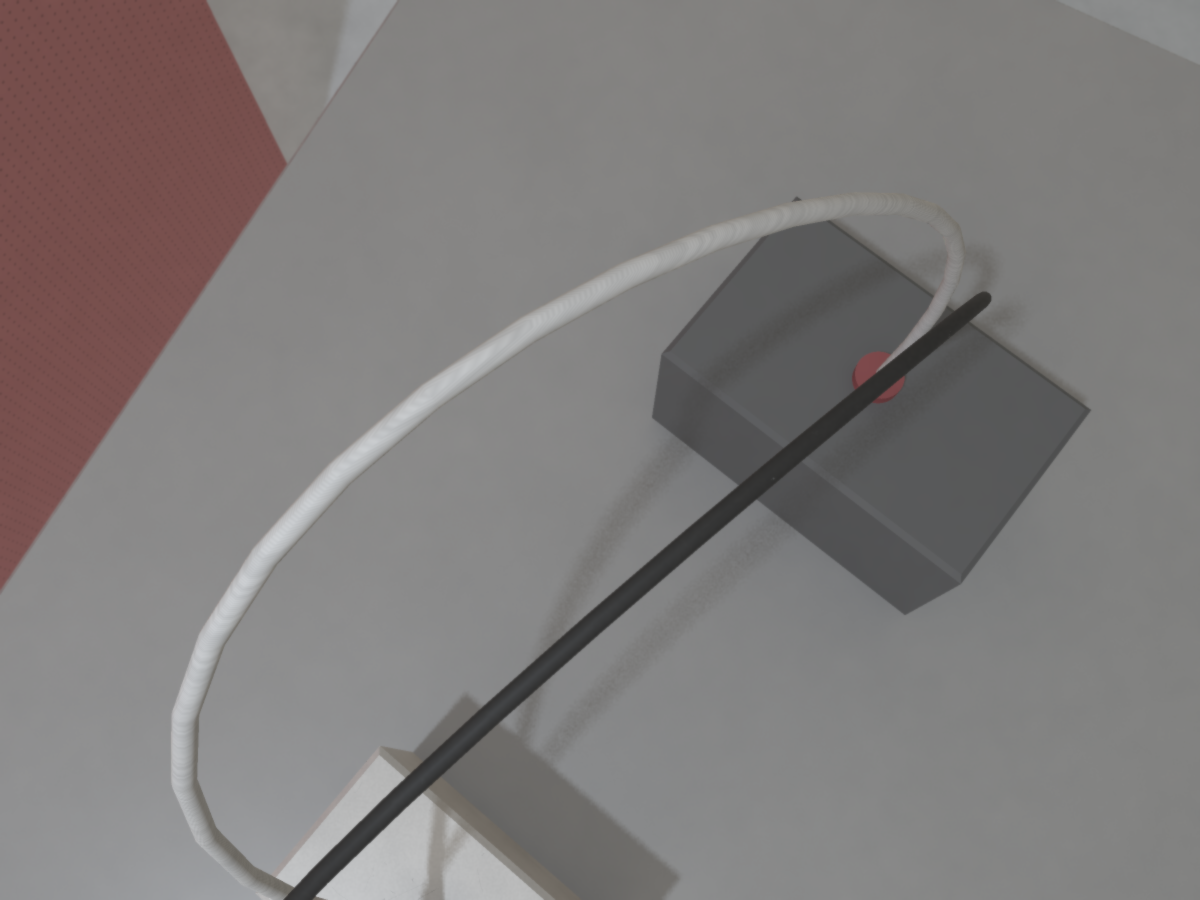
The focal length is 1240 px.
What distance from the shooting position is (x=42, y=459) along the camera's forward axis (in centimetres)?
112.4

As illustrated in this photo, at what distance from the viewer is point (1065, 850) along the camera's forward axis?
44.4cm

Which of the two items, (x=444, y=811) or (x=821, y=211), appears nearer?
(x=821, y=211)

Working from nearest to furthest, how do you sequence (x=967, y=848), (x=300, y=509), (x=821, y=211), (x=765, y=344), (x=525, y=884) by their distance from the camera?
(x=300, y=509)
(x=821, y=211)
(x=525, y=884)
(x=765, y=344)
(x=967, y=848)

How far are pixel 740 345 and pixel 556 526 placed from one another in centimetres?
11.0

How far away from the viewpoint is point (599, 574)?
470 mm

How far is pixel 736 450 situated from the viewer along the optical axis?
0.44 meters

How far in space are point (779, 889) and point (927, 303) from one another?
0.695 ft

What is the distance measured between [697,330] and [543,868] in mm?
194

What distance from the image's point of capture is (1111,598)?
1.536 feet

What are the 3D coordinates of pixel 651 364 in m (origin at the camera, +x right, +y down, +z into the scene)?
(0.020, -0.034, 0.492)

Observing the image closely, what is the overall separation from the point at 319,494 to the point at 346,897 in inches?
9.09

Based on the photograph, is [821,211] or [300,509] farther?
[821,211]

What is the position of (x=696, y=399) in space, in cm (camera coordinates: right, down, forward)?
(3.3, -1.7, 42.7)

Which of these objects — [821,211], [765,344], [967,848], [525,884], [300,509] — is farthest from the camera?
[967,848]

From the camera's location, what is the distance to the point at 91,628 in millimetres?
464

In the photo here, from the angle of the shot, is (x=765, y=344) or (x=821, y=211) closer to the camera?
(x=821, y=211)

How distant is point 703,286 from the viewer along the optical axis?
501 mm

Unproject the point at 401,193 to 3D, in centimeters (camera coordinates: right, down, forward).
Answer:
(-8.2, -10.6, 51.1)

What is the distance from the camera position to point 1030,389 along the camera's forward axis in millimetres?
408

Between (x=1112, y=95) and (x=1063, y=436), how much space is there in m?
0.20

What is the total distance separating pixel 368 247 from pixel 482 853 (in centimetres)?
25.0

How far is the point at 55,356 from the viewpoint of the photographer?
1.06m
